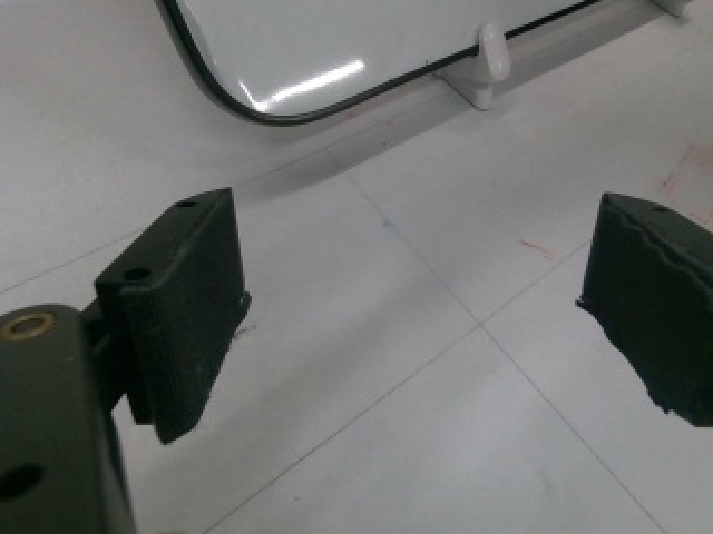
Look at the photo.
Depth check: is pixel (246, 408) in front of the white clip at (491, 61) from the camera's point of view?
Yes
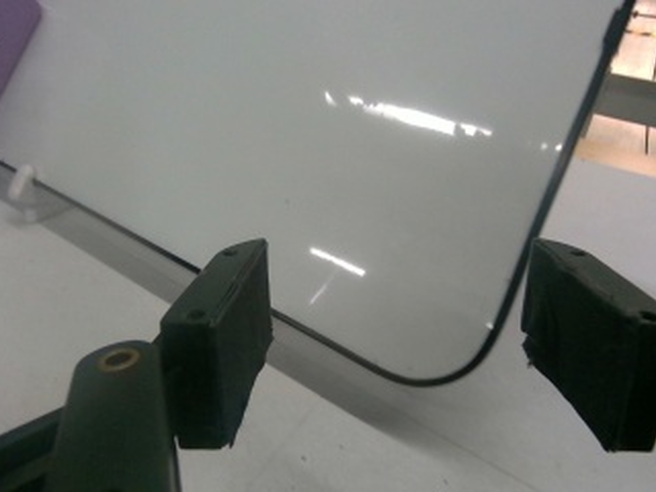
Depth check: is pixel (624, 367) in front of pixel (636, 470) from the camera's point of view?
Yes
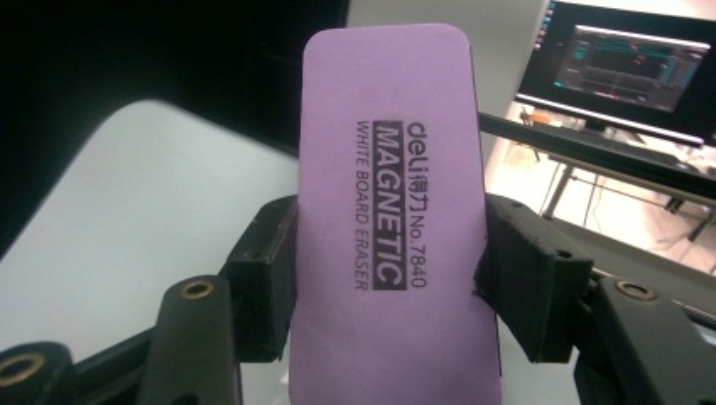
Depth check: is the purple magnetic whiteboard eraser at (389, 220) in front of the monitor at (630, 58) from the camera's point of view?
Yes
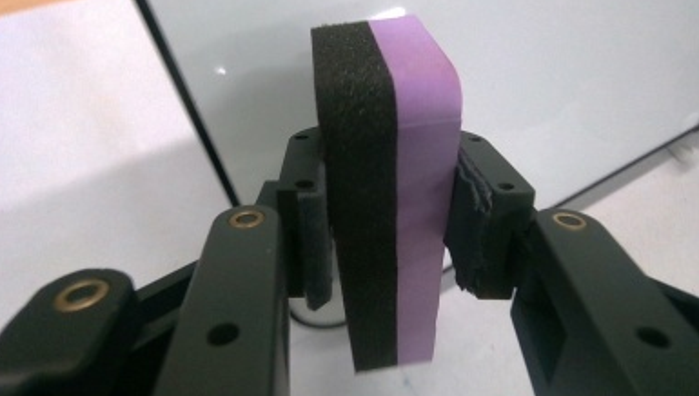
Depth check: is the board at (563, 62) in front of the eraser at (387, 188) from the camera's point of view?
No
